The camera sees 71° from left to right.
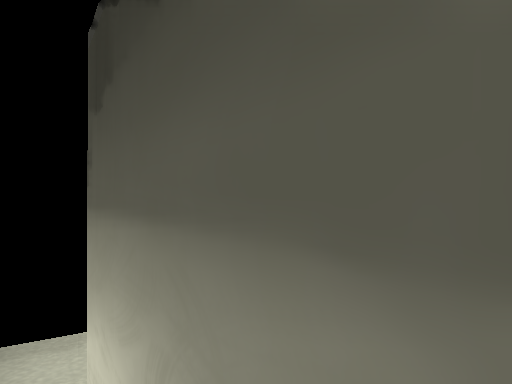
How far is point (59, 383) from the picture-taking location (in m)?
2.828

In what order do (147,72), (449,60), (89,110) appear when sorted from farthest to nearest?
(89,110) > (147,72) > (449,60)

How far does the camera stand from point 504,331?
0.316 metres

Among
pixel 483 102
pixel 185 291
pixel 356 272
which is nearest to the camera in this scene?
pixel 483 102

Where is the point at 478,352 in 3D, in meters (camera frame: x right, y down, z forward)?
(0.206, 0.149, 0.334)

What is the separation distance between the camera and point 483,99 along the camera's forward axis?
0.331 metres

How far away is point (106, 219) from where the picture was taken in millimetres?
1997

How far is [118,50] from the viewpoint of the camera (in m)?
1.739

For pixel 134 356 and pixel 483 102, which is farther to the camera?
pixel 134 356

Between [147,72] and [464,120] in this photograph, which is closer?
[464,120]

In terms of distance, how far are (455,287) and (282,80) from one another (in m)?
0.400

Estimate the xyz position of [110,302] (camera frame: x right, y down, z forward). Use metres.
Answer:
(-0.760, 0.577, 1.885)

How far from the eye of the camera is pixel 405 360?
0.399m

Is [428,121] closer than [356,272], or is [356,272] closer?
[428,121]

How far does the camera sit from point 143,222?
52.61 inches

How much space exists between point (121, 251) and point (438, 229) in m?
1.541

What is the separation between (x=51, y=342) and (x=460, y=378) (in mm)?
4184

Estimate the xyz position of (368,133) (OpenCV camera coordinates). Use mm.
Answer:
(139, -72, 444)

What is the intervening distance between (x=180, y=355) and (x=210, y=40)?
82.8cm

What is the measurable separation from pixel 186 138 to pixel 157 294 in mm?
544

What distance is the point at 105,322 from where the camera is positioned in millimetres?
2010

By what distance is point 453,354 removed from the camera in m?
0.354

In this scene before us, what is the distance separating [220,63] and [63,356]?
11.516 ft
